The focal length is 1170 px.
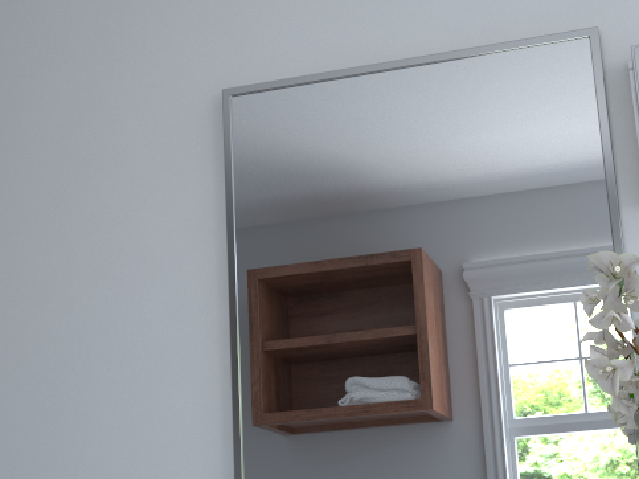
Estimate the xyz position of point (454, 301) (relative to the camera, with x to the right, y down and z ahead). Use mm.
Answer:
(229, 104, 1978)

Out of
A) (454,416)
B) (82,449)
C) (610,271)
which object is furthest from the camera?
(82,449)

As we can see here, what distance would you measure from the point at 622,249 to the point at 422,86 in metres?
0.46

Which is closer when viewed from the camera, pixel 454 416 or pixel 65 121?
pixel 454 416

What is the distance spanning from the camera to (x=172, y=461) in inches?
82.0

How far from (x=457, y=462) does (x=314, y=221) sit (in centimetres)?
50

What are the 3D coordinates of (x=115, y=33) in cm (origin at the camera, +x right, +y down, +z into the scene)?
(-40, -40, 235)

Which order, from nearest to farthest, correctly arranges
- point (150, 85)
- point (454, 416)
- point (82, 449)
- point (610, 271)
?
point (610, 271), point (454, 416), point (82, 449), point (150, 85)

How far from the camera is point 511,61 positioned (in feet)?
6.75

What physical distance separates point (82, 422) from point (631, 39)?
120 centimetres

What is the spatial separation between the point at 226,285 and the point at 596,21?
0.81 metres

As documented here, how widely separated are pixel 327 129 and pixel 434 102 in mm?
200

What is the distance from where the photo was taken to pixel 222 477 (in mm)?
2047

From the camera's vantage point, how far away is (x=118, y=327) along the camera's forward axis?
7.16ft

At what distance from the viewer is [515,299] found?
1.95m

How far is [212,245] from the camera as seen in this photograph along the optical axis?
85.3 inches

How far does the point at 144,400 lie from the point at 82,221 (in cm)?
38

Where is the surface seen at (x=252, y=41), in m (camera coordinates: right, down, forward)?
(-0.13, -0.38, 2.25)

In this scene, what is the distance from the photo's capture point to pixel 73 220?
227cm

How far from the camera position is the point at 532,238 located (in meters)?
1.97

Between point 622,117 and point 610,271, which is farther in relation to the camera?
point 622,117

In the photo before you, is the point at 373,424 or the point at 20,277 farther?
the point at 20,277

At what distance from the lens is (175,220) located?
2.20 meters
